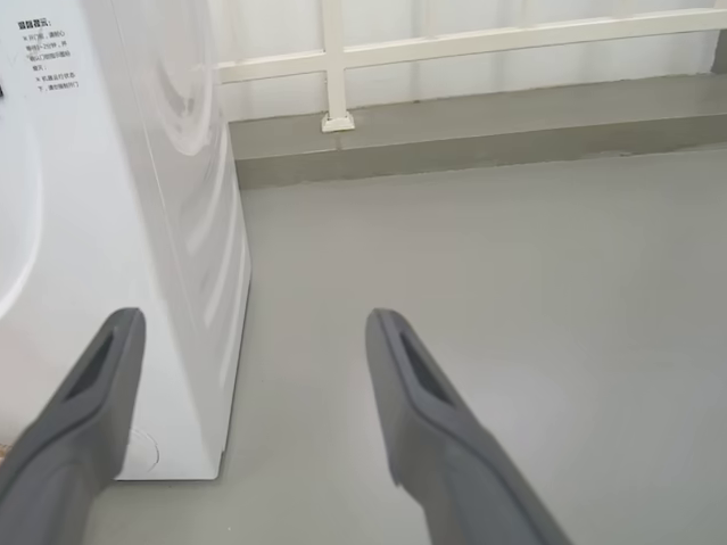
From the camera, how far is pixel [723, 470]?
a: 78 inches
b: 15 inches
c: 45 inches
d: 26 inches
d: 26 inches
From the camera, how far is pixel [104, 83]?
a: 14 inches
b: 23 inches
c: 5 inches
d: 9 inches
a: 14 inches
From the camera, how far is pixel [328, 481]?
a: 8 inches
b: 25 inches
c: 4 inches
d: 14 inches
b: 25 inches
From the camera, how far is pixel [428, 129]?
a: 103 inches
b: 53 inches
b: 53 inches
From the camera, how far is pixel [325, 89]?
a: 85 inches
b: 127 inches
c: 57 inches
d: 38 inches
c: 57 inches
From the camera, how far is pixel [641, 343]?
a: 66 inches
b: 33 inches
b: 33 inches
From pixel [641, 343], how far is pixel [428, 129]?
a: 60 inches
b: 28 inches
b: 28 inches
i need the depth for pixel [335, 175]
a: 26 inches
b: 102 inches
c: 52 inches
c: 52 inches
